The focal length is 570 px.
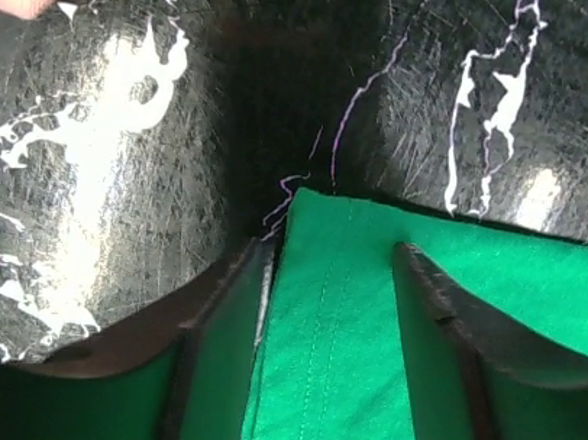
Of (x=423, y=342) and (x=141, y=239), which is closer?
(x=423, y=342)

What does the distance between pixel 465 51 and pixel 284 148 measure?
52 millimetres

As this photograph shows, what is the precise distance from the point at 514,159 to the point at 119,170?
0.103 meters

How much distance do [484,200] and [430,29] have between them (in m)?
0.049

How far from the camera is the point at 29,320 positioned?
0.159m

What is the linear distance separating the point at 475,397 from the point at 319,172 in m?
0.088

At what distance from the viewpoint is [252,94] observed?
138mm

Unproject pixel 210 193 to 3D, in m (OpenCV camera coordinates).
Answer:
(-0.021, -0.007, 0.147)

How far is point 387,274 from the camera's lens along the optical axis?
0.158 meters

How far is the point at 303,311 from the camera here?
16.1 cm

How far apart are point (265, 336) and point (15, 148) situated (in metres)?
0.081

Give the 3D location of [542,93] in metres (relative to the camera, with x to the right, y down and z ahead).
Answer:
(0.065, -0.033, 0.142)

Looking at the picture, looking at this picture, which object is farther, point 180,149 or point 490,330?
point 180,149

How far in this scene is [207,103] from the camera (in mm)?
138

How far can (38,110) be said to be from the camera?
0.450 ft

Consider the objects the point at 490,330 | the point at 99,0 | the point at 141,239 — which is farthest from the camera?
the point at 141,239

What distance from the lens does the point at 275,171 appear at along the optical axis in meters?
0.146

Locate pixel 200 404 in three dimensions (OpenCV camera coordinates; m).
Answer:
(-0.014, 0.028, 0.089)

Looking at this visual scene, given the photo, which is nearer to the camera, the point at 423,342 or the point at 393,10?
the point at 423,342

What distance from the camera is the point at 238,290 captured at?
12.0 centimetres

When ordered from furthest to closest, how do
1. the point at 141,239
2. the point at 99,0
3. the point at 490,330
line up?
the point at 141,239, the point at 99,0, the point at 490,330

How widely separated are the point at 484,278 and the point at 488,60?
0.062 m

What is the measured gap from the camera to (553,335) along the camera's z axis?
168 millimetres
